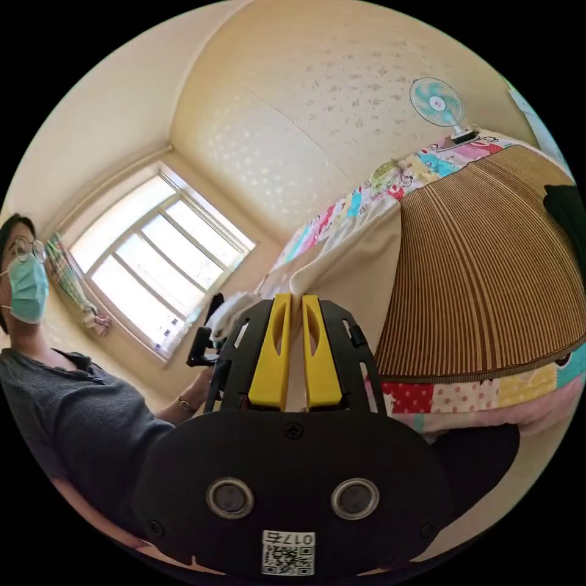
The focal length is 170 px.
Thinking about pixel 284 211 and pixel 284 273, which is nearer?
pixel 284 273

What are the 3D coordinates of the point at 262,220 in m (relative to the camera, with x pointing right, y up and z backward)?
(-0.474, 1.160, -2.368)

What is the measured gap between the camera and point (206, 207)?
83.47 inches

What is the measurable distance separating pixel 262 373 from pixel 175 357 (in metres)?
2.13

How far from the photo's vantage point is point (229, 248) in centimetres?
237.0

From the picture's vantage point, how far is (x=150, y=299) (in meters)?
1.62

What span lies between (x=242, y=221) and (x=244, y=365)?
2585mm

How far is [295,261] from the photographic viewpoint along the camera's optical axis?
1.33 m

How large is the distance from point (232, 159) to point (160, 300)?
1.98 meters

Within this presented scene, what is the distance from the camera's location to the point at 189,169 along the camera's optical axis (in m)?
1.86

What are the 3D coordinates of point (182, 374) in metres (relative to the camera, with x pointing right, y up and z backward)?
(-1.279, -0.864, -1.601)

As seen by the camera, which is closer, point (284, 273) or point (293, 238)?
point (284, 273)

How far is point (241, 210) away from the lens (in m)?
2.28

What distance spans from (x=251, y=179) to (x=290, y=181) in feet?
1.85

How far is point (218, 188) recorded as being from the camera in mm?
2118

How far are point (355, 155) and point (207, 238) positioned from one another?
2138 millimetres

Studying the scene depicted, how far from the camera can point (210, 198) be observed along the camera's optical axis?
2.06 meters

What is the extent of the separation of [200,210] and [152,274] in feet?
3.84

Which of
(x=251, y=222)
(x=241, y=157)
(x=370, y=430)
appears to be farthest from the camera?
(x=251, y=222)

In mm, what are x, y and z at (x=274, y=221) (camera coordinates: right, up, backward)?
(-273, 1099, -2299)

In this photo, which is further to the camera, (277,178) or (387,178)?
(277,178)

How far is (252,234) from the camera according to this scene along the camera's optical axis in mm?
2333

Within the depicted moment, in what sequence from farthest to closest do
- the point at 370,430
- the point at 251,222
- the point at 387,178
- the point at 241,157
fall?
the point at 251,222
the point at 241,157
the point at 387,178
the point at 370,430
